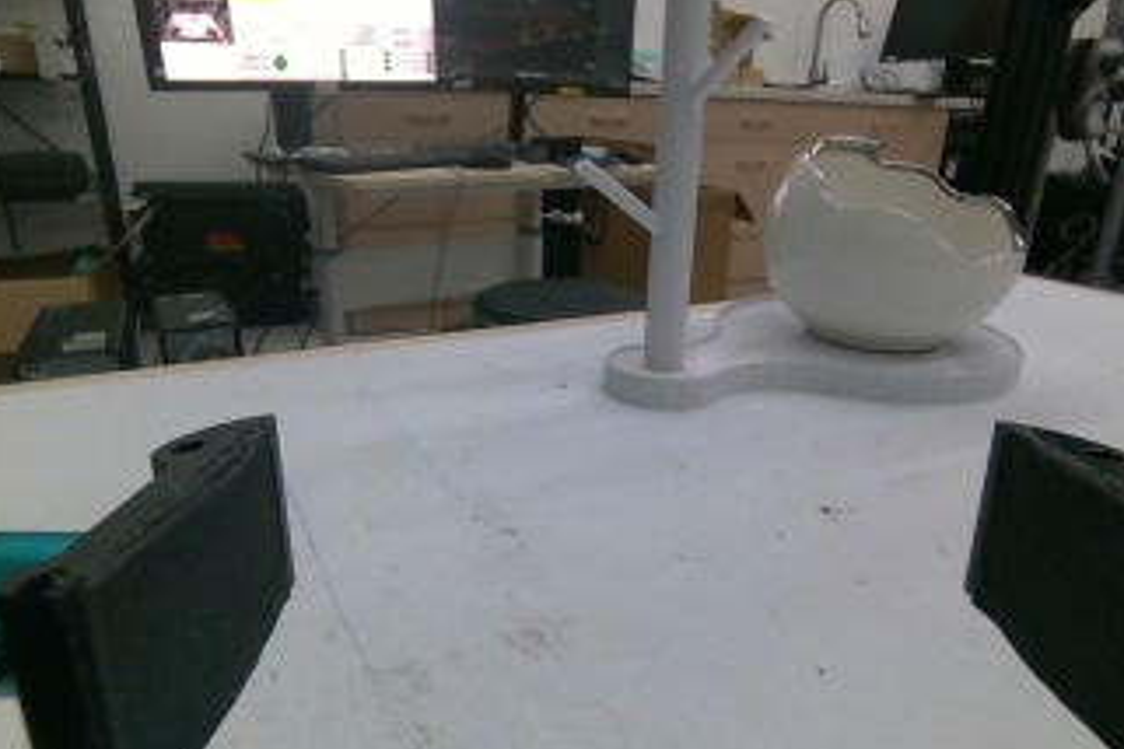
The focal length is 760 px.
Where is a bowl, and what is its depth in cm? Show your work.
Pixel: (894, 253)
Opposite edges: (776, 204), (993, 309)
Size in the image = √((993 − 776)² + (309 − 204)²) = 241 px
True size ≈ 12.2 cm
Distance = focal length × true size / size in the image = 760 × 12.2 / 241 = 38.5 cm
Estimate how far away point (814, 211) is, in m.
0.384
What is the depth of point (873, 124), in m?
3.094
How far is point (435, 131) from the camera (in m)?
2.412
